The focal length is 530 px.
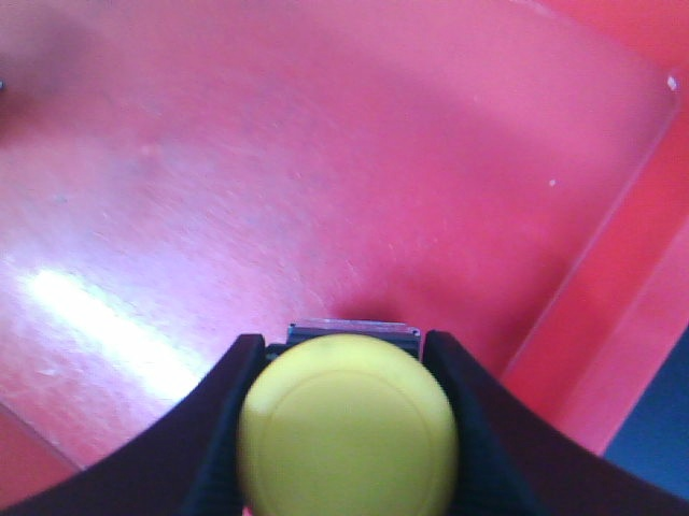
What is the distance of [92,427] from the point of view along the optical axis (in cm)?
19.4

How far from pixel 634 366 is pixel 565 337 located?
2.3cm

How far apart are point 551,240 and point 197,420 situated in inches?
5.27

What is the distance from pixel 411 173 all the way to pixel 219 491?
0.130m

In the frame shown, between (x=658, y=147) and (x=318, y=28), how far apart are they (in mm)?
122

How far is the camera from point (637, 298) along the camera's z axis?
0.144m

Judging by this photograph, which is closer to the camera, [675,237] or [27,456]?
[675,237]

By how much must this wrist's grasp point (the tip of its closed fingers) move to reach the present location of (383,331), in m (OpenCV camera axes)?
(0.009, -0.009, 0.001)

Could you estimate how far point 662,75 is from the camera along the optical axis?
172 millimetres

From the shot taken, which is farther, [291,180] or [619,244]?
[291,180]

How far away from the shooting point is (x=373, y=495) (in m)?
0.090

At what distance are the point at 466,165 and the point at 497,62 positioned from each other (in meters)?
0.037

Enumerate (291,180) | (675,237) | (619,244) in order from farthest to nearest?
(291,180), (619,244), (675,237)

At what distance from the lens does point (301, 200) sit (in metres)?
0.190

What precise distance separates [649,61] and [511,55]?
0.043 metres

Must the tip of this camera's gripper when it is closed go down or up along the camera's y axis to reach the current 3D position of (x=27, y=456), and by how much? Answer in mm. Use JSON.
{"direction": "down", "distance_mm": 44}

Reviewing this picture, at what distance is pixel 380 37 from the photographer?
0.190m

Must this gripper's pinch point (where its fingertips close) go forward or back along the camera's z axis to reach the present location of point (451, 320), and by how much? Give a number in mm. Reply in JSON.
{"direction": "forward", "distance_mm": 57}

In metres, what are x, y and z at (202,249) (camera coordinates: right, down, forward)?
(-0.051, 0.003, 0.194)

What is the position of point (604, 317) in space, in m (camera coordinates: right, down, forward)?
(0.073, 0.022, 0.151)

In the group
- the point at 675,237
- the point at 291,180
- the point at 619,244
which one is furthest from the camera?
the point at 291,180

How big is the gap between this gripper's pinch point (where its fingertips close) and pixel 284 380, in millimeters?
26

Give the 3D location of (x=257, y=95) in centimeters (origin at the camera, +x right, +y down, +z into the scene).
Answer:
(-3.1, -5.3, 19.6)

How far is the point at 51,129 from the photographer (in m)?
0.208

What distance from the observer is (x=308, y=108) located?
192 mm

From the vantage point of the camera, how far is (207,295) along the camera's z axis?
0.192 m

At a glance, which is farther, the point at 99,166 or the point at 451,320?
the point at 99,166
